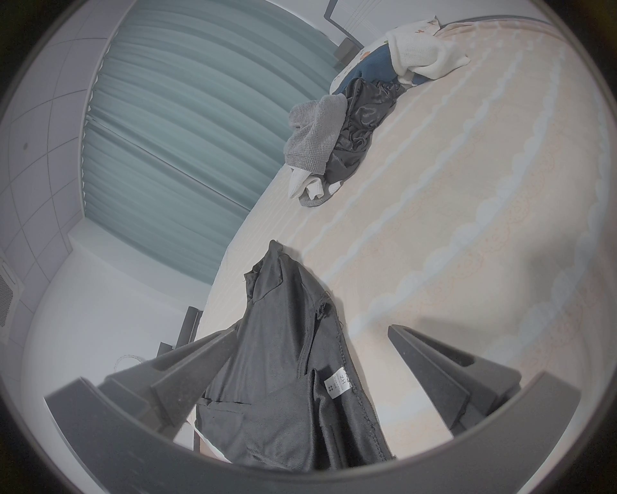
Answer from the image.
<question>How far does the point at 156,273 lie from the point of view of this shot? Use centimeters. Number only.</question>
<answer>191.2</answer>
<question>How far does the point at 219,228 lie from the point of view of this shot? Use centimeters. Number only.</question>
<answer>179.0</answer>
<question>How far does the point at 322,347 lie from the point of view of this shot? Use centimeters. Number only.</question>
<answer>15.6</answer>
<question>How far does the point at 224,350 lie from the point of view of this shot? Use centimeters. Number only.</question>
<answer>7.3</answer>
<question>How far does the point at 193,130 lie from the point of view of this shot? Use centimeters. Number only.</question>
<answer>112.1</answer>
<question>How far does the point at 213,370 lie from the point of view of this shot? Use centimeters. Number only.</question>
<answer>6.1</answer>
